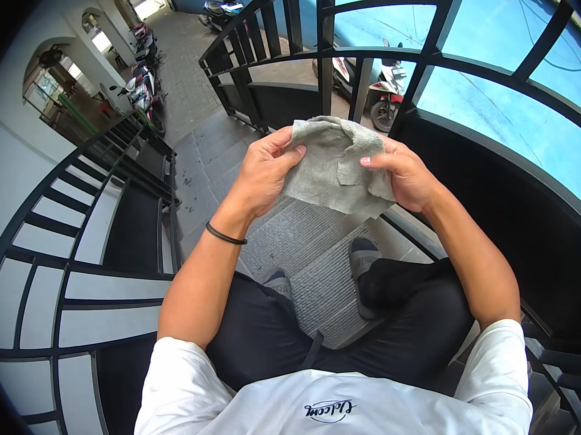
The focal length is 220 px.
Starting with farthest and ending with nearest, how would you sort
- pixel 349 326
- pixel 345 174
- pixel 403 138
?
pixel 349 326, pixel 403 138, pixel 345 174

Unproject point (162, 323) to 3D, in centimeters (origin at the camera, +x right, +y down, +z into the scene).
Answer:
(-18.2, 14.6, 25.1)

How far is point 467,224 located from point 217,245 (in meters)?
0.32

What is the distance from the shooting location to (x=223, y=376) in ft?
0.99

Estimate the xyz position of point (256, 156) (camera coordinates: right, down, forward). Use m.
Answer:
(-0.041, -0.073, 0.260)

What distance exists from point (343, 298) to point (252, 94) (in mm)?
1126

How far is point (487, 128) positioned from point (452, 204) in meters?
2.48

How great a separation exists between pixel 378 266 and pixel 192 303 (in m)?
0.52

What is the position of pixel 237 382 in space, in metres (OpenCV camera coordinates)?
(-0.098, 0.285, 0.305)

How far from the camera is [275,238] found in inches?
38.70

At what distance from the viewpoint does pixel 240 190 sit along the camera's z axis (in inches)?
10.17

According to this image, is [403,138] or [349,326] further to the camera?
[349,326]

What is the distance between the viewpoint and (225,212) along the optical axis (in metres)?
0.26

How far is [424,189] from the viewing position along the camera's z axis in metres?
0.24

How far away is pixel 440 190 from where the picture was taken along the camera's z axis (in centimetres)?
23.5

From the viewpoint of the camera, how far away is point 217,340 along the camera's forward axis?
0.31 meters

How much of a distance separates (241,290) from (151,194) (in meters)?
1.17

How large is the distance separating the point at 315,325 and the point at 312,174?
620mm

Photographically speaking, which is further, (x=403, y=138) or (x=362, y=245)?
(x=362, y=245)

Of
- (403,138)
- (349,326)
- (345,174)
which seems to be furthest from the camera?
(349,326)

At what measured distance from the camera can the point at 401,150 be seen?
0.26m

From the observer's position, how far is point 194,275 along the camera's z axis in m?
0.26
